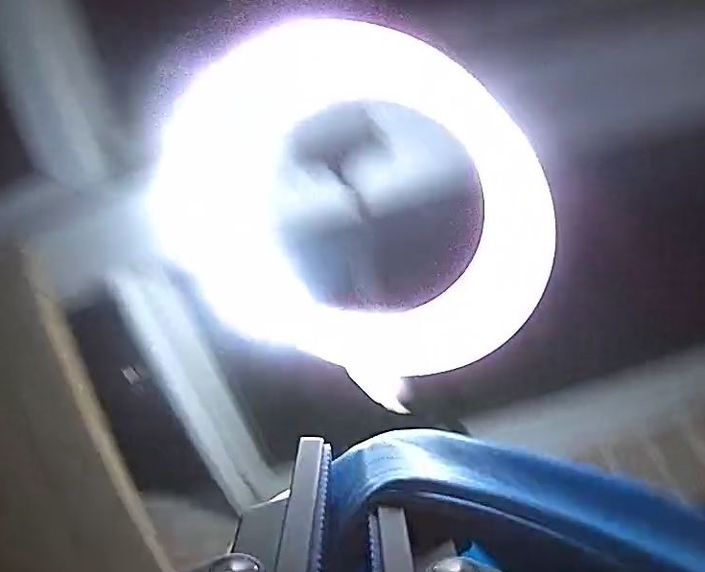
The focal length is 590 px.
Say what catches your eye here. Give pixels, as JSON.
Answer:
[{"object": "blue garment", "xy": [582, 527]}]

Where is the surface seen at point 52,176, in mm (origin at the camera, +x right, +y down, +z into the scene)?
(-282, -105, 498)

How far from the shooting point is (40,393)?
0.519 meters

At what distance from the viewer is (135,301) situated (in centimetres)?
54.0

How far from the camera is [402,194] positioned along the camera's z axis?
46.0cm

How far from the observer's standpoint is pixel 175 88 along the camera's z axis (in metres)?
0.513

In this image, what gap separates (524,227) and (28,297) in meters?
0.438

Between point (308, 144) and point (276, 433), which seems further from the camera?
point (276, 433)

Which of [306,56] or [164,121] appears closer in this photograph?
[306,56]

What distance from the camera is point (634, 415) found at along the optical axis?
58.8 centimetres

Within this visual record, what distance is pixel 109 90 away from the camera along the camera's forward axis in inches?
20.44

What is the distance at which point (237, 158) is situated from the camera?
41.4 centimetres

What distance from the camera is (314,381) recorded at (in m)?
0.636

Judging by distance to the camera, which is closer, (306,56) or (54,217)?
(306,56)

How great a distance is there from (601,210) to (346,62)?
32.3cm

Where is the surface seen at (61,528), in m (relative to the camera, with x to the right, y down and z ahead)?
(-0.327, 0.272, 0.565)

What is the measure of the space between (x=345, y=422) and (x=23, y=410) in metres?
0.355

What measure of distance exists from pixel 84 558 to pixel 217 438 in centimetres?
21.8
